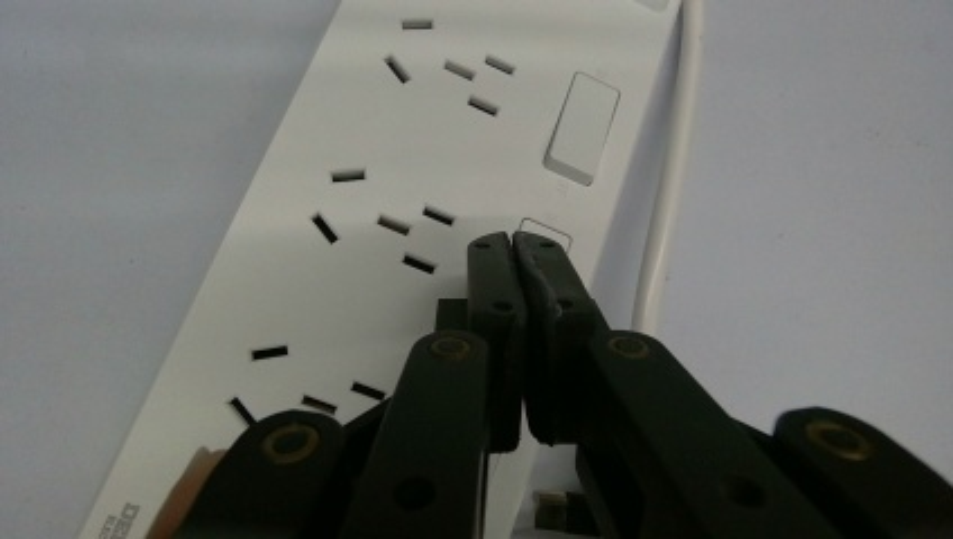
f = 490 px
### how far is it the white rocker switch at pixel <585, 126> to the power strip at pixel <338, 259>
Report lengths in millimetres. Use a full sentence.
The power strip at pixel <338, 259> lies at a distance from the white rocker switch at pixel <585, 126> of about 72 mm.

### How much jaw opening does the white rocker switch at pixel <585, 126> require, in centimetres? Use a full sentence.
The estimated width of the white rocker switch at pixel <585, 126> is 1.4 cm.

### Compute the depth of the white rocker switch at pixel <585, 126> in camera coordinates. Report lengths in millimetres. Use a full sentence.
The white rocker switch at pixel <585, 126> appears at a camera distance of 128 mm.

